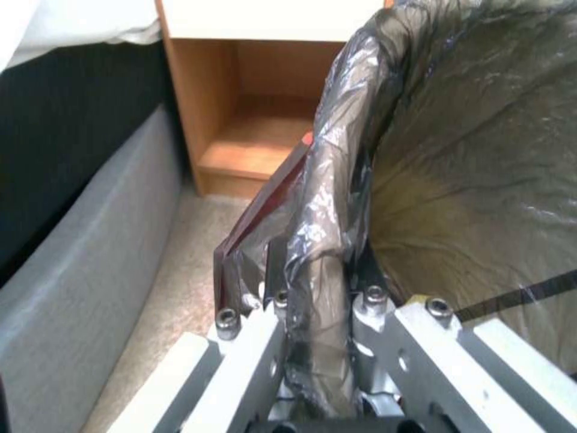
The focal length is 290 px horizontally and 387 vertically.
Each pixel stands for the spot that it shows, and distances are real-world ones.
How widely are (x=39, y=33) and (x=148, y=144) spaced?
8.84 inches

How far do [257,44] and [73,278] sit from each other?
23.92 inches

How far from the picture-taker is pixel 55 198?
376 millimetres

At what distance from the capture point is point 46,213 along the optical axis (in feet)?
1.205

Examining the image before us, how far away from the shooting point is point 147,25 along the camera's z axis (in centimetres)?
48.4

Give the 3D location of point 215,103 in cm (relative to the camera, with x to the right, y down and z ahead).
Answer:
(-17.2, -20.6, 71.8)

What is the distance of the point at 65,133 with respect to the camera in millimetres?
378

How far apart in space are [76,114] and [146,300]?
0.271 metres

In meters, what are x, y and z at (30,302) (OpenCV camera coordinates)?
(-0.285, 0.071, 0.329)

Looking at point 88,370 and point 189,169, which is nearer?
point 88,370

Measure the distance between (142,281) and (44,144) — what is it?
9.33 inches

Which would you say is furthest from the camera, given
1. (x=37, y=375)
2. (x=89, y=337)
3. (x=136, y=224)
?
(x=136, y=224)

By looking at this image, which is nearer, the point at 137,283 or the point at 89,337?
the point at 89,337

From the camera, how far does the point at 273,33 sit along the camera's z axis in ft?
1.535

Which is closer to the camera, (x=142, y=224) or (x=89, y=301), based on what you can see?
(x=89, y=301)

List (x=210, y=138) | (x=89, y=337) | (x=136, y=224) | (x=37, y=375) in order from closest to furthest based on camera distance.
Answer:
(x=37, y=375), (x=89, y=337), (x=136, y=224), (x=210, y=138)

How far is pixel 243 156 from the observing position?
0.691m

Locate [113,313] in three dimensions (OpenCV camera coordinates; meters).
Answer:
(-0.270, 0.112, 0.461)

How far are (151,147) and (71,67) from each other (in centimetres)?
18.1

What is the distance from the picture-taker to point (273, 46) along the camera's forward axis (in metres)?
0.785

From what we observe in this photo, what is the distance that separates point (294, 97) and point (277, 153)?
0.214 meters

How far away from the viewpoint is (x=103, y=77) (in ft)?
1.405

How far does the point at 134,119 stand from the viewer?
511 mm
